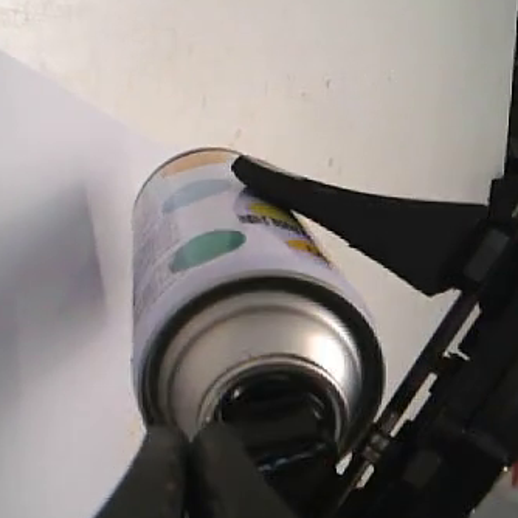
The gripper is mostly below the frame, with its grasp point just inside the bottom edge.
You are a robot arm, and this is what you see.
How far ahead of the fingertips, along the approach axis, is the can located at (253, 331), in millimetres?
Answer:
40
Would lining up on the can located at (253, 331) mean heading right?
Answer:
Yes
